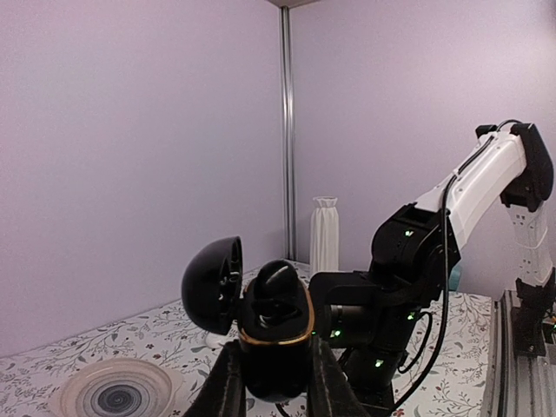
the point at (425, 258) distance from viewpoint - 24.1 cm
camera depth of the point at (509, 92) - 56.2 cm
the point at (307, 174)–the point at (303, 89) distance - 29.4 cm
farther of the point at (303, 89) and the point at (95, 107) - the point at (303, 89)
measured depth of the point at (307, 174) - 100.9 cm
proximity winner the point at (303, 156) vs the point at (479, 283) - the point at (479, 283)
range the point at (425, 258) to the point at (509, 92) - 66.0 cm
